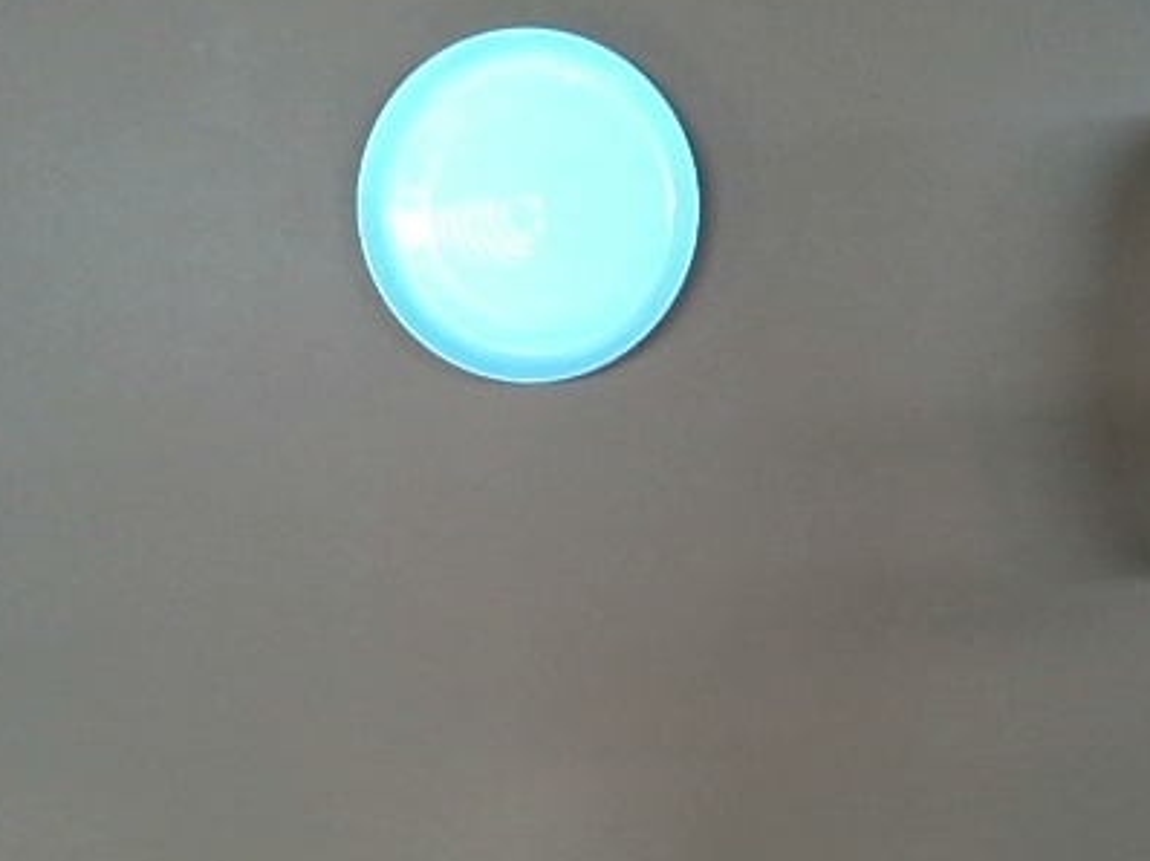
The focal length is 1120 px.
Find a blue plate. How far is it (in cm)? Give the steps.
Position in the image: (527, 183)
Edges: (528, 30), (528, 382)
Apparent span = 382 − 30 = 352 px
Actual span ≈ 18.6 cm
Distance from the camera = focal length × actual span / apparent span = 1120 × 18.6 / 352 = 59.2 cm
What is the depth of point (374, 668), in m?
0.678
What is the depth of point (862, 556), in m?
0.655
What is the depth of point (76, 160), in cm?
62.3
